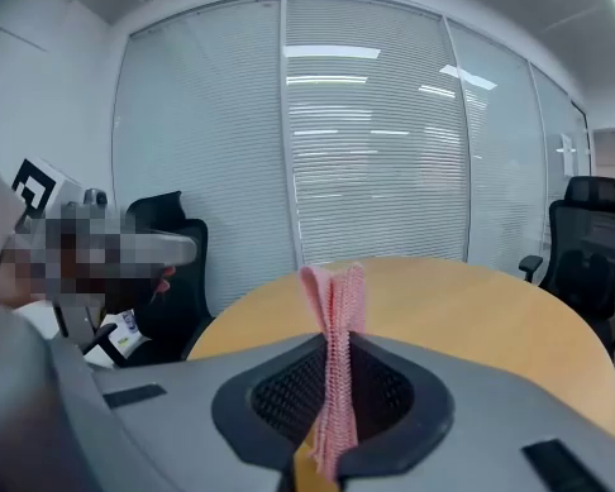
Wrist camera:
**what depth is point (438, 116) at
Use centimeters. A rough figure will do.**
84 cm

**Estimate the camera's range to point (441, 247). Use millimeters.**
1030 mm

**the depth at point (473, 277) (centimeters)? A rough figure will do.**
53 cm

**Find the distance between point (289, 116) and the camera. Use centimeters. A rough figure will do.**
88 cm

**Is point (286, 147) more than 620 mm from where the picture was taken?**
Yes

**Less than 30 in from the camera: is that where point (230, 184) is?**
No

